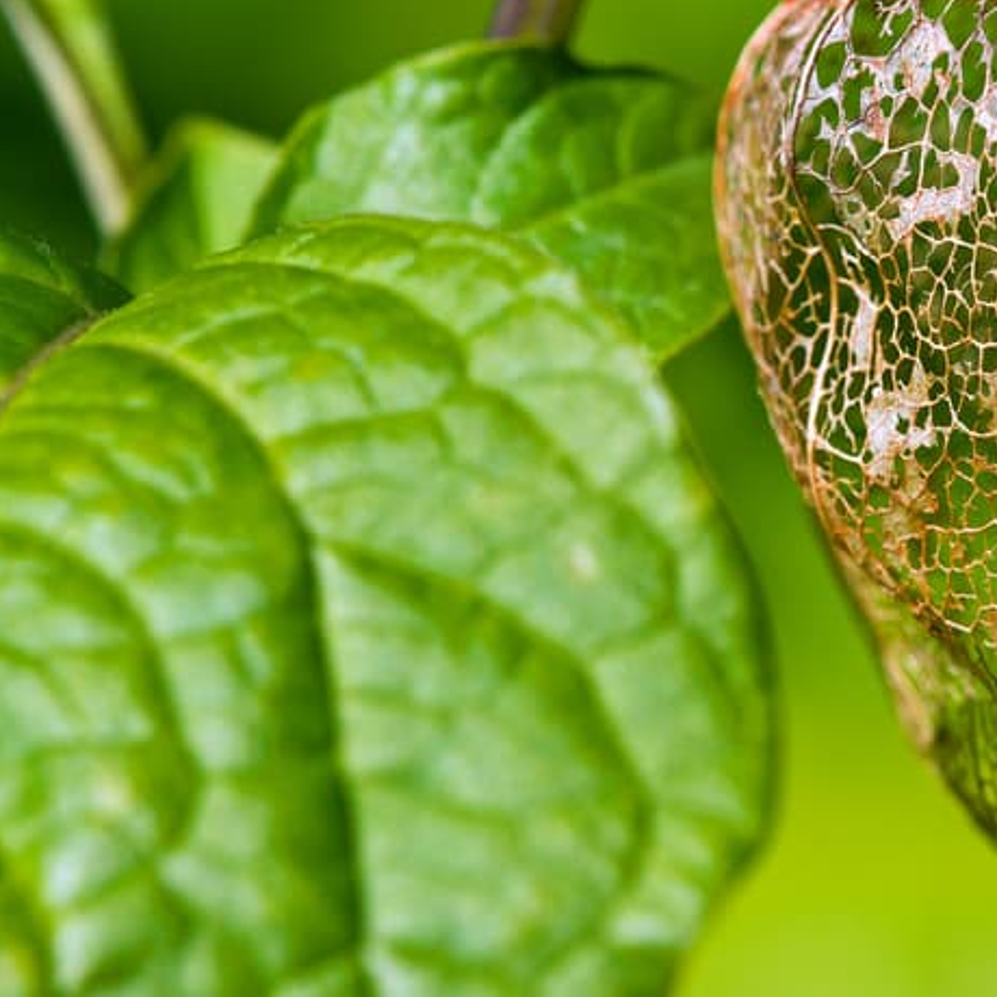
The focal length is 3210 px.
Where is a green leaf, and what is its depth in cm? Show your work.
Location: (532, 170)
Edges: (311, 113), (709, 217)
Span in the image = √((709 - 311)² + (217 - 113)²) = 411 px
True span ≈ 2.0 cm
Depth = focal length · true span / span in the image = 3210 · 2.0 / 411 = 15.6 cm
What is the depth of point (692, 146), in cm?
16.5
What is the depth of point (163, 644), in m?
0.116
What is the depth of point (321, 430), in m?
0.122
